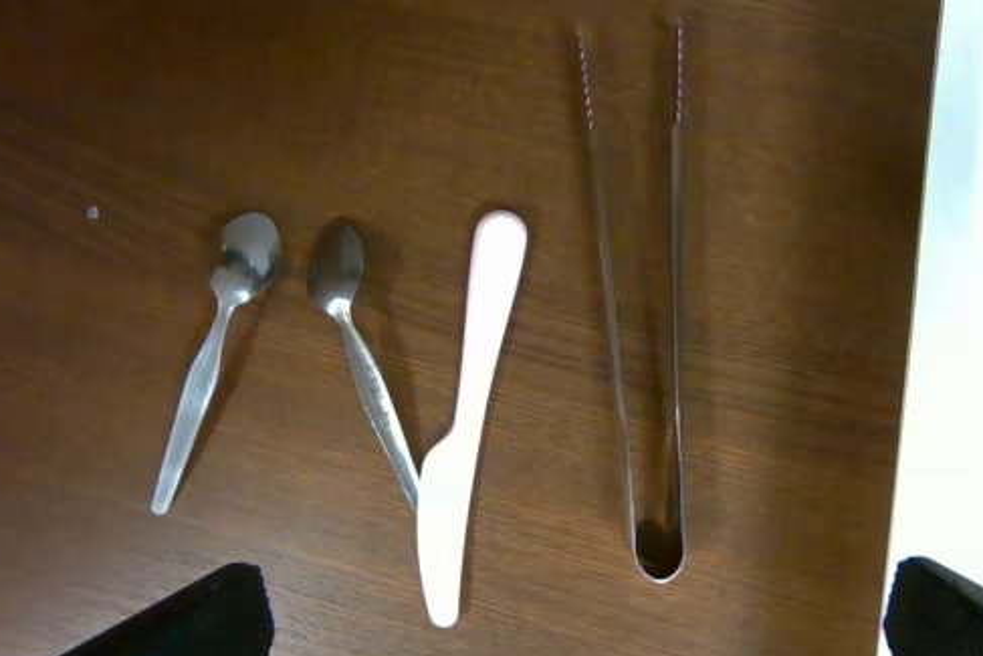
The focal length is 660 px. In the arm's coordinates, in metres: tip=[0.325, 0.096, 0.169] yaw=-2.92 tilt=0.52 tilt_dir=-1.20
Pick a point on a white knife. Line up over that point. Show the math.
White knife: at (449, 467)
Spot straight below the gripper: (617, 471)
Gap right in the image ≈ -0.071 m
Gap up in the image ≈ 0.001 m
Image right, in the arm's axes = (cos(yaw), sin(yaw)) = (cos(-2.92), sin(-2.92)) = (-0.976, -0.220)
Image up, in the arm's axes = (-sin(yaw), cos(yaw)) = (0.220, -0.976)
Move = gap right × image right + gap up × image up = -0.071 × (-0.976, -0.220) + 0.001 × (0.220, -0.976) = (0.070, 0.015) m
New position = tip + move = (0.325, 0.096) + (0.070, 0.015) = (0.395, 0.111) m
Length of the move = √(0.070² + 0.015²) = 0.072 m
Lined up before the move (within 0.02 m)? 0.072 ≥ 0.02, so no
